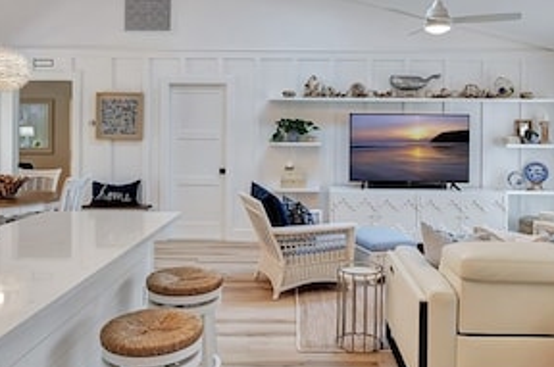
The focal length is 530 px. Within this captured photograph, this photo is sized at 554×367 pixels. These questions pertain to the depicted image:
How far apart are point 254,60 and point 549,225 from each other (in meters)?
3.76

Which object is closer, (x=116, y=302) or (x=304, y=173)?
(x=116, y=302)

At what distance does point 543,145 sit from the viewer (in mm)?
6146

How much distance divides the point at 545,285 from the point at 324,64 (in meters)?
4.43

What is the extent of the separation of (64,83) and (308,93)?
3082 mm

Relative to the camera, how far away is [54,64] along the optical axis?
259 inches

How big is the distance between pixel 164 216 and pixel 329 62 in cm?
415

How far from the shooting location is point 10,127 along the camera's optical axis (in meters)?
6.62

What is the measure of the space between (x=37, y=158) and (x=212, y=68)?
2538 mm

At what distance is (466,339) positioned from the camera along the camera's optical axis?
8.71 ft

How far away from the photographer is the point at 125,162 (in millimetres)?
6730

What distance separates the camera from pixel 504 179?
6.42m

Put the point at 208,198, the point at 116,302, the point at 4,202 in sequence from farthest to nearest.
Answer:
1. the point at 208,198
2. the point at 4,202
3. the point at 116,302

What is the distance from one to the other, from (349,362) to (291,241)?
1350 millimetres

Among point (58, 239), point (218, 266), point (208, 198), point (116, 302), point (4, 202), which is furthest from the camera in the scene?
point (208, 198)

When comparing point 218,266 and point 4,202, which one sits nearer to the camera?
point 4,202

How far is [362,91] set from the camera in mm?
6229

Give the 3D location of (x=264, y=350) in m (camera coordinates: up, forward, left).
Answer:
(-1.06, 3.57, 0.07)

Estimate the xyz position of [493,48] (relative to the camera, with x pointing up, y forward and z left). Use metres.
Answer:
(1.67, 6.28, -2.66)

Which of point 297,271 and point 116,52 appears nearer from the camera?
point 297,271

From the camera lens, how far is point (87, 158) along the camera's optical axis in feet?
22.1

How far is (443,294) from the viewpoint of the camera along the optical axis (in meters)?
2.62

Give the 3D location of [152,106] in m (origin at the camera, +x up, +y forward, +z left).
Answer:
(0.99, 6.63, 1.54)
